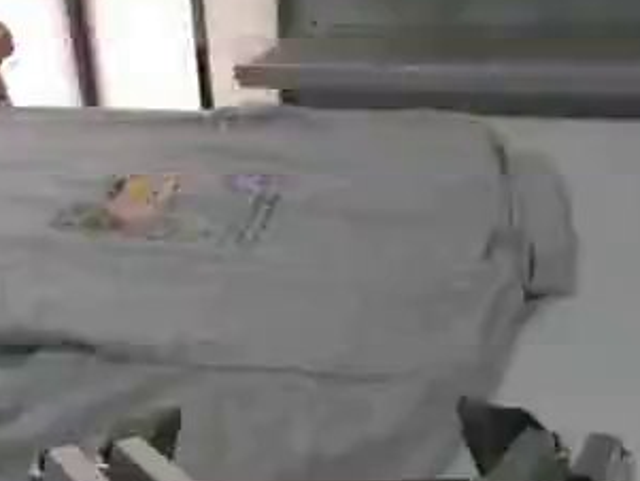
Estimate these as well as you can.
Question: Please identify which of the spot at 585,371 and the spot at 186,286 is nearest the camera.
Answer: the spot at 585,371

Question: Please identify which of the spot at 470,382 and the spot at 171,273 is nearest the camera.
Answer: the spot at 470,382

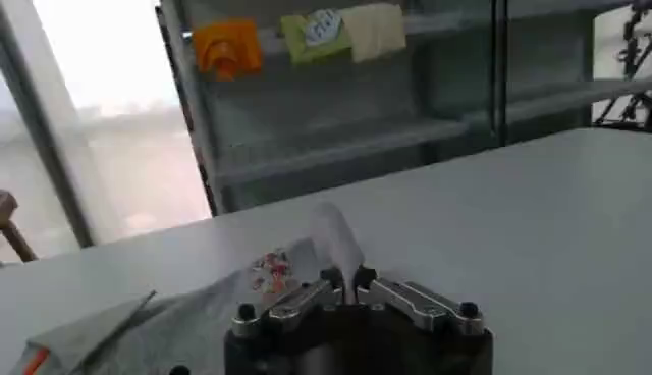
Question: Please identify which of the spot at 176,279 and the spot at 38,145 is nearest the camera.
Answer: the spot at 176,279

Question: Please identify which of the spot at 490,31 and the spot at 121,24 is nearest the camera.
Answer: the spot at 490,31

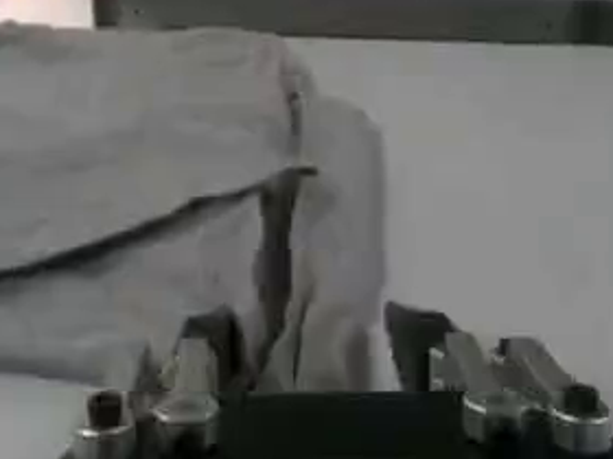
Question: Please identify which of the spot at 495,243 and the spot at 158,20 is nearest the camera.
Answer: the spot at 495,243

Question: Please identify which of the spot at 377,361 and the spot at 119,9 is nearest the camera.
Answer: the spot at 377,361

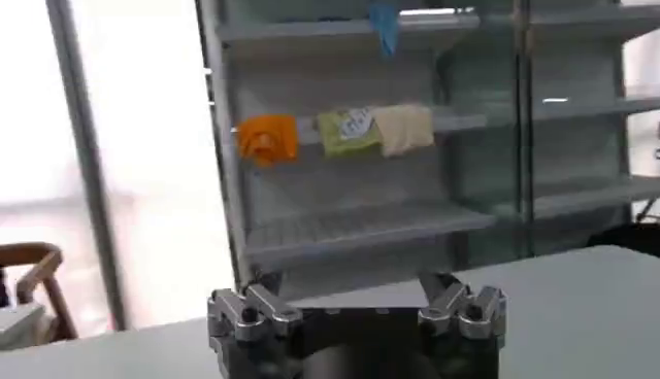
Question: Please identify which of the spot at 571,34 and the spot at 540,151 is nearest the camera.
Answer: the spot at 571,34

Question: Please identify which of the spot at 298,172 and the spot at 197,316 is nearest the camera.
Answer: the spot at 298,172

